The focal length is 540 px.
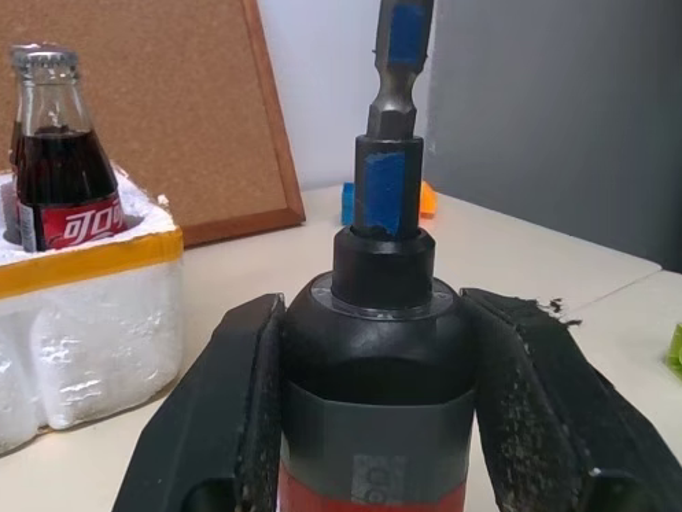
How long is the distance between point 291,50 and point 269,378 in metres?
0.641

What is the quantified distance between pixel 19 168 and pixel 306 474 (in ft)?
0.774

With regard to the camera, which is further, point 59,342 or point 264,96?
point 264,96

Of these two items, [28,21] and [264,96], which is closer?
[28,21]

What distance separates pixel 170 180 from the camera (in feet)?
1.692

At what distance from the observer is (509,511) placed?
78mm

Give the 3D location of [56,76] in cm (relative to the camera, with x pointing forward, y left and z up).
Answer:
(24.6, 13.1, 8.3)

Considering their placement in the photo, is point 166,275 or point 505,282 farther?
point 505,282

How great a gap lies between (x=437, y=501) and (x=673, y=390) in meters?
0.301

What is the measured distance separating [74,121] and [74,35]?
27.8 centimetres

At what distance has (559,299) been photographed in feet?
1.452

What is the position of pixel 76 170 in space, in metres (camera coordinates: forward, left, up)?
(0.258, 0.127, 0.041)

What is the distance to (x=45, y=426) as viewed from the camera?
0.273 m

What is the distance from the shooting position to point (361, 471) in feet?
0.277

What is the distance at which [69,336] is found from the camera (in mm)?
254

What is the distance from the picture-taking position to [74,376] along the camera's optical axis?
263 millimetres

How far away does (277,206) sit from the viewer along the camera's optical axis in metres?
0.578

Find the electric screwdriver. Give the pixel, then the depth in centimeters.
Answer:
[373,408], 8.2 centimeters
